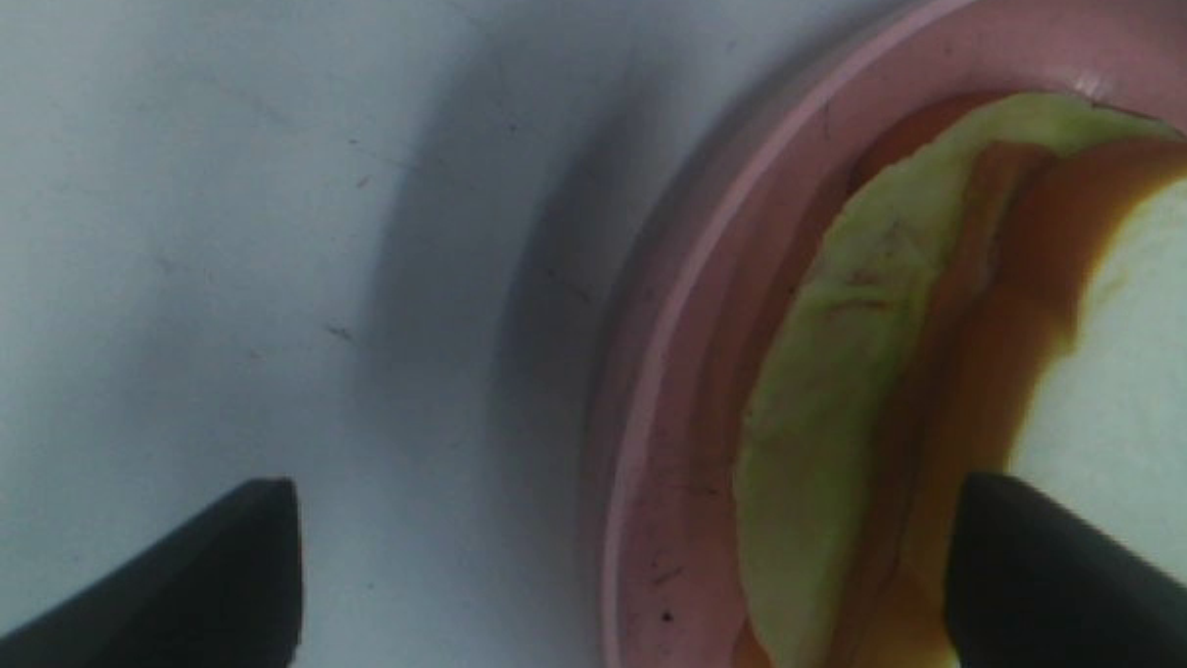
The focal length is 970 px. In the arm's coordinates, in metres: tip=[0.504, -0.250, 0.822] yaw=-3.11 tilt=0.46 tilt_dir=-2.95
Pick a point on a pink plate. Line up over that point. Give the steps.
Pink plate: pixel (1133, 36)
Where the gripper would land: (461, 374)
Offset right in the image ≈ 0.130 m
Offset up in the image ≈ 0.059 m
Image right, in the arm's axes = (cos(yaw), sin(yaw)) = (cos(-3.11), sin(-3.11)) = (-1.000, -0.032)
Image up, in the arm's axes = (-sin(yaw), cos(yaw)) = (0.032, -1.000)
Move = offset right × image right + offset up × image up = 0.130 × (-1.000, -0.032) + 0.059 × (0.032, -1.000) = (-0.128, -0.063) m
New position = tip + move = (0.504, -0.250) + (-0.128, -0.063) = (0.376, -0.313) m
Distance to move = √((-0.128)² + (-0.063)²) = 0.143 m
Lined up to begin with (within 0.02 m)? 0.143 ≥ 0.02, so no
